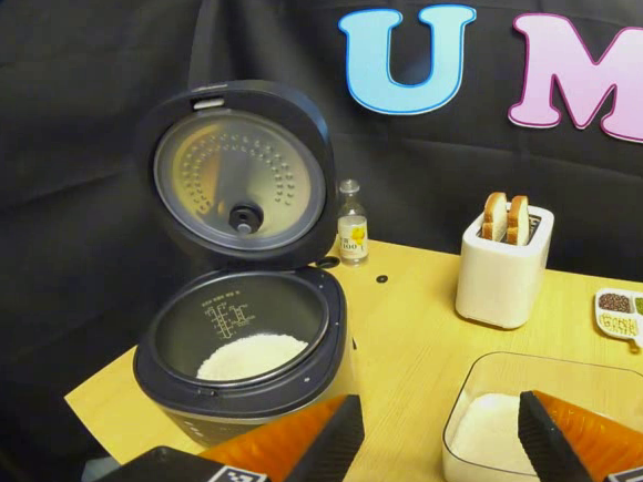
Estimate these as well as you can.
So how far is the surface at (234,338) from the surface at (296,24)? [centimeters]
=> ~88.4 cm
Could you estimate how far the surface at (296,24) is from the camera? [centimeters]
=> Its depth is about 82.2 cm.
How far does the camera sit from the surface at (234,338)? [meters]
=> It's 0.489 m away.
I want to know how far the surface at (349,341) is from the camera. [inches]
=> Depth: 15.3 in.
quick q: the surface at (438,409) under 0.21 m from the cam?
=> No.
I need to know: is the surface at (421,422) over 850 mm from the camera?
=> No.
